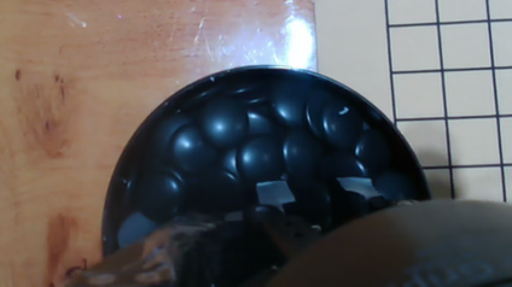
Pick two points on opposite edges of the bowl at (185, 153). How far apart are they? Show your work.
True size ≈ 11.4 cm
Edges: (116, 167), (402, 137)
Apparent size = sqrt((402 - 116)^2 + (167 - 137)^2) = 288 px
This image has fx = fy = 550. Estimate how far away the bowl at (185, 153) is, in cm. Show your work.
Distance = focal length * true size / apparent size = 550 * 11.4 / 288 = 21.8 cm
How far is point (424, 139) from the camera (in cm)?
25.9
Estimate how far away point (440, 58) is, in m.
0.262
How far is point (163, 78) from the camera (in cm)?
26.7
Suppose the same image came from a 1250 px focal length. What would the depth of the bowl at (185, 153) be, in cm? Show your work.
Distance = focal length * true size / apparent size = 1250 * 11.4 / 288 = 49.5 cm
